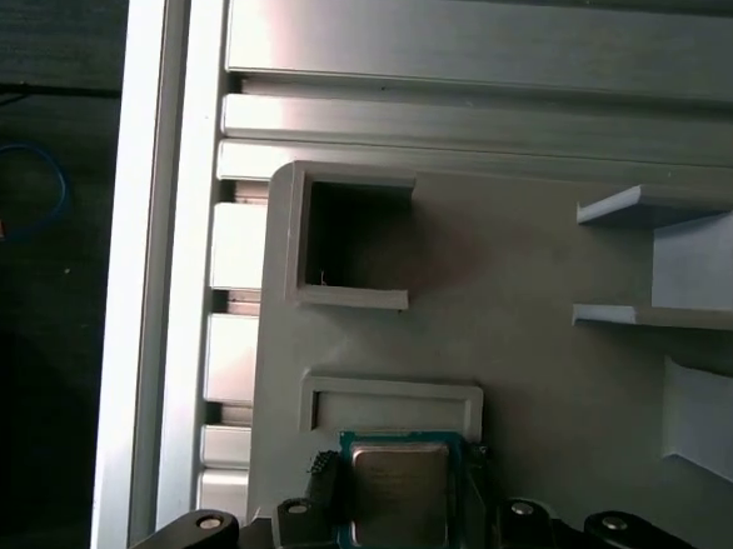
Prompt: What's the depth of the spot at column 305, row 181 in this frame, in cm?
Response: About 13.5 cm.

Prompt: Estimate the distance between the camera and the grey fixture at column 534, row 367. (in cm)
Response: About 17.0 cm.

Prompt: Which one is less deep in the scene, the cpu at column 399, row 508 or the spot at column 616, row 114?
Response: The cpu at column 399, row 508.

